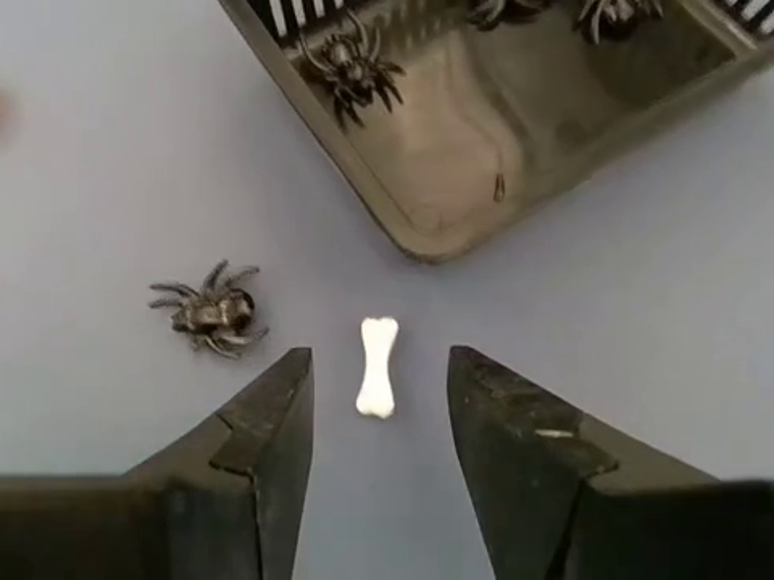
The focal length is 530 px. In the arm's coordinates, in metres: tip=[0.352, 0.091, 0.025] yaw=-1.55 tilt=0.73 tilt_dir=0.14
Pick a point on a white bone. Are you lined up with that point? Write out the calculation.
White bone: at (374, 401)
Going straight down, the gripper lands at: (382, 399)
Offset right in the image ≈ -0.002 m
Offset up in the image ≈ -0.001 m
Image right, in the arm's axes = (cos(yaw), sin(yaw)) = (cos(-1.55), sin(-1.55)) = (0.021, -1.000)
Image up, in the arm's axes = (-sin(yaw), cos(yaw)) = (1.000, 0.021)
Move = offset right * image right + offset up * image up = -0.002 * (0.021, -1.000) + (-0.001) * (1.000, 0.021) = (-0.001, 0.002) m
Target = tip + move = (0.352, 0.091) + (-0.001, 0.002) = (0.351, 0.093) m
Length of the move = sqrt((-0.001)^2 + 0.002^2) = 0.002 m
Lined up (within 0.02 m)? 0.002 < 0.02, so yes
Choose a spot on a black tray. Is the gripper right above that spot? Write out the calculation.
Black tray: at (532, 103)
Going straight down, the gripper lands at: (382, 399)
Offset right in the image ≈ 0.048 m
Offset up in the image ≈ 0.088 m
Image right, in the arm's axes = (cos(yaw), sin(yaw)) = (cos(-1.55), sin(-1.55)) = (0.021, -1.000)
Image up, in the arm's axes = (-sin(yaw), cos(yaw)) = (1.000, 0.021)
Move = offset right * image right + offset up * image up = 0.048 * (0.021, -1.000) + 0.088 * (1.000, 0.021) = (0.089, -0.046) m
Target = tip + move = (0.352, 0.091) + (0.089, -0.046) = (0.441, 0.045) m
Length of the move = sqrt(0.089^2 + (-0.046)^2) = 0.100 m
Lined up (within 0.02 m)? 0.100 >= 0.02, so no
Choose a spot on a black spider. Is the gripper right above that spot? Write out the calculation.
Black spider: at (603, 26)
Going straight down, the gripper lands at: (382, 399)
Offset right in the image ≈ 0.073 m
Offset up in the image ≈ 0.115 m
Image right, in the arm's axes = (cos(yaw), sin(yaw)) = (cos(-1.55), sin(-1.55)) = (0.021, -1.000)
Image up, in the arm's axes = (-sin(yaw), cos(yaw)) = (1.000, 0.021)
Move = offset right * image right + offset up * image up = 0.073 * (0.021, -1.000) + 0.115 * (1.000, 0.021) = (0.117, -0.071) m
Target = tip + move = (0.352, 0.091) + (0.117, -0.071) = (0.469, 0.020) m
Length of the move = sqrt(0.117^2 + (-0.071)^2) = 0.137 m
Lined up (within 0.02 m)? 0.137 >= 0.02, so no
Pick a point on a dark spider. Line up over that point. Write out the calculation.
Dark spider: at (213, 316)
Going straight down, the gripper lands at: (382, 399)
Offset right in the image ≈ -0.046 m
Offset up in the image ≈ 0.022 m
Image right, in the arm's axes = (cos(yaw), sin(yaw)) = (cos(-1.55), sin(-1.55)) = (0.021, -1.000)
Image up, in the arm's axes = (-sin(yaw), cos(yaw)) = (1.000, 0.021)
Move = offset right * image right + offset up * image up = -0.046 * (0.021, -1.000) + 0.022 * (1.000, 0.021) = (0.021, 0.046) m
Target = tip + move = (0.352, 0.091) + (0.021, 0.046) = (0.373, 0.137) m
Length of the move = sqrt(0.021^2 + 0.046^2) = 0.051 m
Lined up before the move (within 0.02 m)? 0.051 >= 0.02, so no
